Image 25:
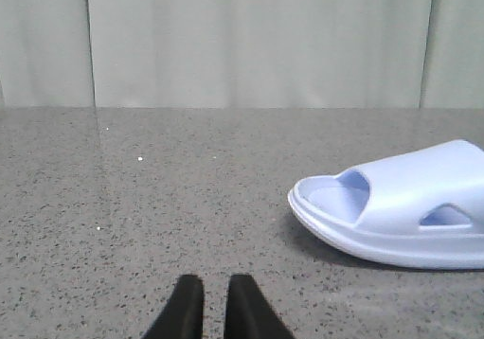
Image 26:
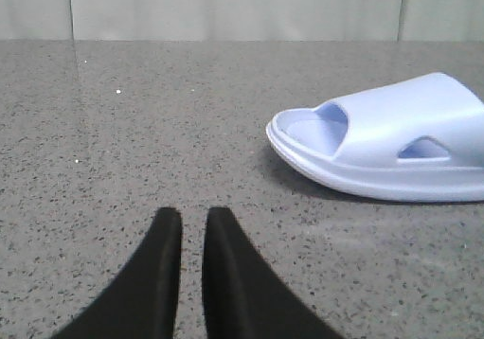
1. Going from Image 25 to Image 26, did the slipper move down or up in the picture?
up
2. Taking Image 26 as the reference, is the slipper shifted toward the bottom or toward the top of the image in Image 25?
toward the bottom
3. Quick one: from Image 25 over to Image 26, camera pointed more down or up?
down
